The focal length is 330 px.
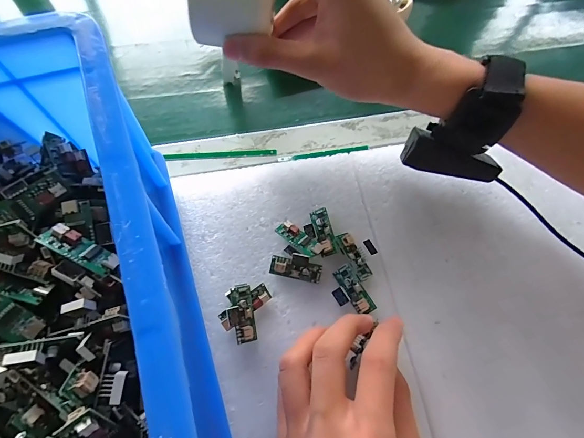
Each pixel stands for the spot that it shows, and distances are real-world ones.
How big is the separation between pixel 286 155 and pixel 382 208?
0.360 feet

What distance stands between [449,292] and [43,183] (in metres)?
0.275

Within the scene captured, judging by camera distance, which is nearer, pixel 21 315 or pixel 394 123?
pixel 21 315

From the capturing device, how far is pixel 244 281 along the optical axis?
0.249 m

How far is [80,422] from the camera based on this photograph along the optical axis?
0.129 metres

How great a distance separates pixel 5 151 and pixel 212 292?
0.162m

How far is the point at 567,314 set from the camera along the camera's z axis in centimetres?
25.7

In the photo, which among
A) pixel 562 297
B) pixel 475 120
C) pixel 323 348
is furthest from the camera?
pixel 562 297

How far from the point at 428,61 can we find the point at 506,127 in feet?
0.213

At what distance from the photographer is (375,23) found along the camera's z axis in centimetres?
21.0

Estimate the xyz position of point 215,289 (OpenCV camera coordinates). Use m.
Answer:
(-0.057, 0.052, 0.243)

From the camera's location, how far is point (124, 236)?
0.129 m

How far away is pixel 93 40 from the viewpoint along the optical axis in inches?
6.34

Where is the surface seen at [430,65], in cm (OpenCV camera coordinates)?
(8.9, -9.9, 21.6)

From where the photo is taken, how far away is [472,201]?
0.284 meters

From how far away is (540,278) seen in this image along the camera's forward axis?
26.8 cm

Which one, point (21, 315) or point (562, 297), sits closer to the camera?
point (21, 315)

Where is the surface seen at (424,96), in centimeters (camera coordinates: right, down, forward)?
(8.8, -8.1, 22.2)

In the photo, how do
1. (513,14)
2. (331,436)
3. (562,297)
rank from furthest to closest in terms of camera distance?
(513,14)
(562,297)
(331,436)

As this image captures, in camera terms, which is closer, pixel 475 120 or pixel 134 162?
pixel 134 162

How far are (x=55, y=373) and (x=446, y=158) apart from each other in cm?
28.3

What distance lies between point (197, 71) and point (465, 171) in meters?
0.293

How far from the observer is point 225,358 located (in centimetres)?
22.7
